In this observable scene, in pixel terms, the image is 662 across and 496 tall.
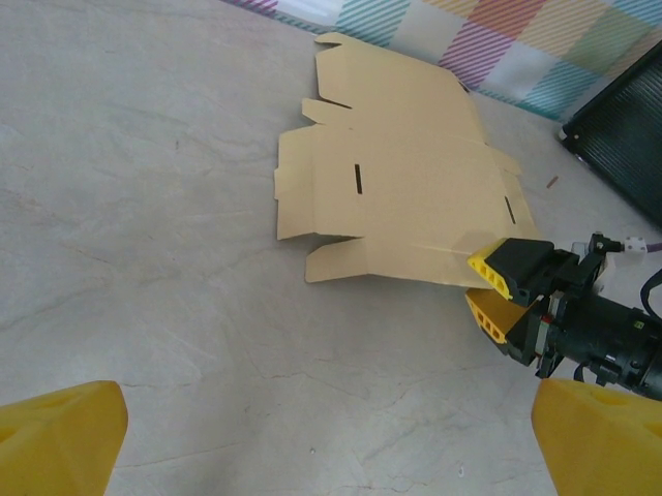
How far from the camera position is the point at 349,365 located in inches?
14.16

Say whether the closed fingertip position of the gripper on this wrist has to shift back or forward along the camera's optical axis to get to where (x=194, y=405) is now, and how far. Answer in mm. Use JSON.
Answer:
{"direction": "forward", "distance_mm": 210}

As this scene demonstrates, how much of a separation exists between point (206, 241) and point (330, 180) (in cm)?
13.5

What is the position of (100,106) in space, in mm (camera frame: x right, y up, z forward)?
(-219, 139, 394)

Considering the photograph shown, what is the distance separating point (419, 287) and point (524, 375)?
5.64 inches

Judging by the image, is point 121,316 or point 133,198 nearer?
point 121,316

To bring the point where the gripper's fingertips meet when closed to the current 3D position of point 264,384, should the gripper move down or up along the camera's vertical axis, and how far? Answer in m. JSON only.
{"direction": "down", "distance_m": 0.074}

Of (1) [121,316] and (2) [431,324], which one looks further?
(2) [431,324]

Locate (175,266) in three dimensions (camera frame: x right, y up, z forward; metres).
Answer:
(-0.128, -0.014, 0.347)

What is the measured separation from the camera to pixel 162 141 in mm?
400

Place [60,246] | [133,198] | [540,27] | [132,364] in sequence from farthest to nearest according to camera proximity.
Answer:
[540,27] → [133,198] → [60,246] → [132,364]

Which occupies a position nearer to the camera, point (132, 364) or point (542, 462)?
point (132, 364)

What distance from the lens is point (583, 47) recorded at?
613 millimetres

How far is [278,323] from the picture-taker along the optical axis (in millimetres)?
355

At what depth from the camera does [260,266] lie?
374mm

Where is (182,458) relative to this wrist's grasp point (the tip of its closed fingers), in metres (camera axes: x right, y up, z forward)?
(-0.101, -0.113, 0.191)

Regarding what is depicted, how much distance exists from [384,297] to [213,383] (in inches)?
7.12

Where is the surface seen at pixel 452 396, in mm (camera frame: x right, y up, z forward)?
(120, -139, 381)

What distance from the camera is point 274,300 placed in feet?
1.19

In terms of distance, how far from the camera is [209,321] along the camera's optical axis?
13.19 inches

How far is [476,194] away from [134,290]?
1.232 ft

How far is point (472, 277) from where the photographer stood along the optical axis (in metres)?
0.40

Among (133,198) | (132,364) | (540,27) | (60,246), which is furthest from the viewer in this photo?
(540,27)

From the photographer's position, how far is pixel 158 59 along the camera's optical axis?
44.7cm

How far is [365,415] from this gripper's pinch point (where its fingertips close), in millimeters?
275

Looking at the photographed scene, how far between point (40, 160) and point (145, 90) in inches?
5.10

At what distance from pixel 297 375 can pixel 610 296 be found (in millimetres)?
443
